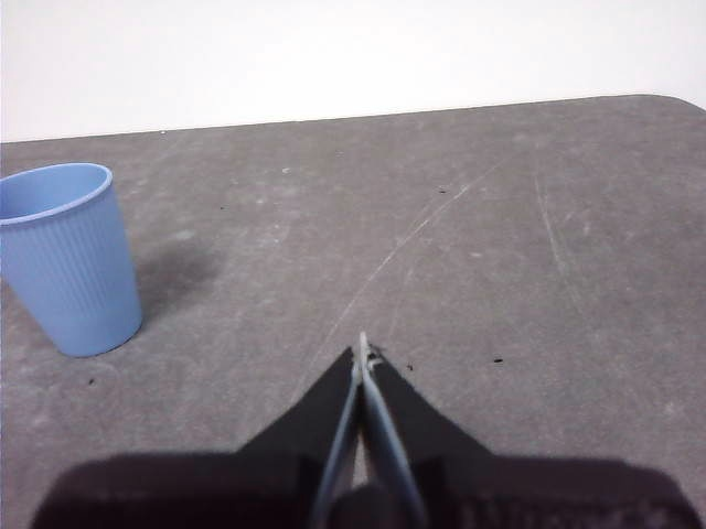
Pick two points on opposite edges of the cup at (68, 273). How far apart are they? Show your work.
Actual span: about 12.5 cm
Endpoints: (47, 166), (85, 356)
Span in pixels = sqrt((85 - 47)^2 + (356 - 166)^2) = 194 px
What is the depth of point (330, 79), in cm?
69.3
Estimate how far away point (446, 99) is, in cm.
71.1
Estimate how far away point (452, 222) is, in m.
0.437
